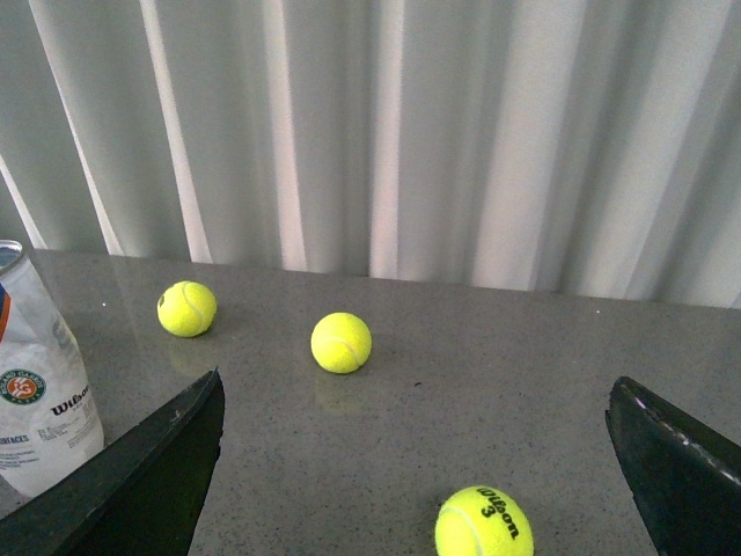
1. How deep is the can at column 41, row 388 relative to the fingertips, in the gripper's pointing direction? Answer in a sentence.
The fingertips would come level with the can at column 41, row 388 after a forward move of 0.163 m.
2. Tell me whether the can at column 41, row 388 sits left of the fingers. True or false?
True
